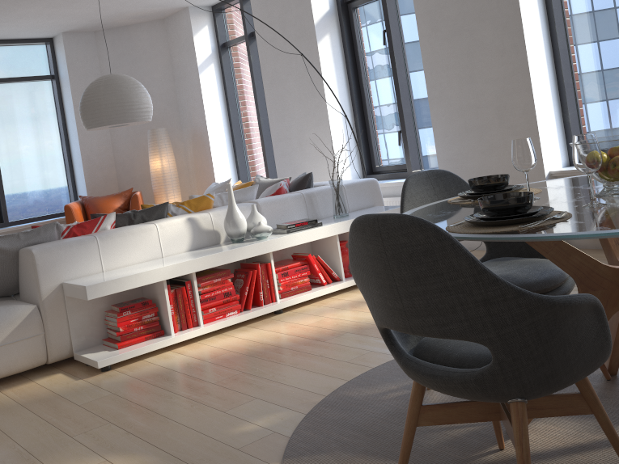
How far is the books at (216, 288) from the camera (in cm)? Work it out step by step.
Edge pixels: (198, 291), (232, 283)
True span ≈ 22.5 cm
Span in the image = √((232 − 198)² + (291 − 283)²) = 35 px
Focal length ≈ 720 px
Depth = focal length × true span ÷ span in the image = 720 × 22.5 ÷ 35 = 462.9 cm
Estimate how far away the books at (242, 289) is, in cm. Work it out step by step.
Edge pixels: (244, 269), (240, 310)
True span ≈ 26.8 cm
Span in the image = √((244 − 240)² + (310 − 269)²) = 41 px
Depth = focal length × true span ÷ span in the image = 720 × 26.8 ÷ 41 = 470.6 cm
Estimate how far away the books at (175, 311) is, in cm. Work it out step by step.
Edge pixels: (171, 285), (179, 331)
True span ≈ 28.4 cm
Span in the image = √((179 − 171)² + (331 − 285)²) = 47 px
Depth = focal length × true span ÷ span in the image = 720 × 28.4 ÷ 47 = 435.1 cm
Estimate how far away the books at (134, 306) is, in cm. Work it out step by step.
Edge pixels: (108, 312), (153, 302)
True span ≈ 27.5 cm
Span in the image = √((153 − 108)² + (312 − 302)²) = 46 px
Depth = focal length × true span ÷ span in the image = 720 × 27.5 ÷ 46 = 430.4 cm
